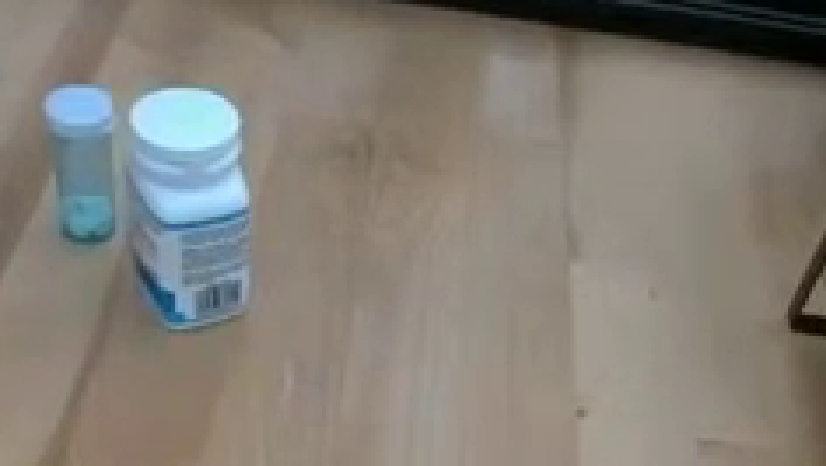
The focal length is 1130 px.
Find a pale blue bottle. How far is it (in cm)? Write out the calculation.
Position in the image: (78, 103)
Edges: (77, 85), (84, 242)
Apparent size = √((84 - 77)² + (242 - 85)²) = 157 px
Physical size ≈ 6.6 cm
Depth = focal length · physical size / apparent size = 1130 · 6.6 / 157 = 47.5 cm
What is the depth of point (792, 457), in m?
0.451
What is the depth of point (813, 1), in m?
0.676
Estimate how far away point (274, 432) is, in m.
0.421
